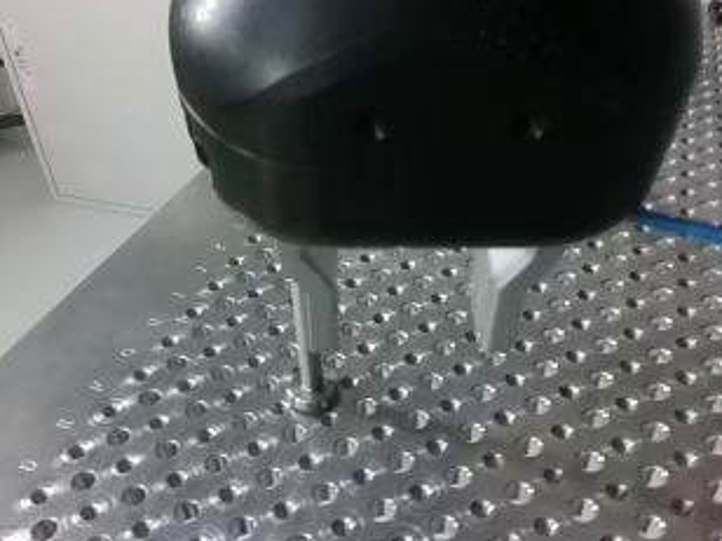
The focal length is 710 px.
How far back from the lens is point (x=709, y=322)?
[A] 18.8 centimeters
[B] 29.6 centimeters
B
Tell me how far into the scene point (x=33, y=176) sits, measured from the camera.
[A] 99.9 centimeters
[B] 360.7 centimeters
[C] 189.8 centimeters
C
which one closer to camera, point (x=139, y=188) or point (x=369, y=507)?
[A] point (x=369, y=507)
[B] point (x=139, y=188)
A
Distance of point (x=509, y=490) from camera < 15 centimeters?
[A] No
[B] Yes
A
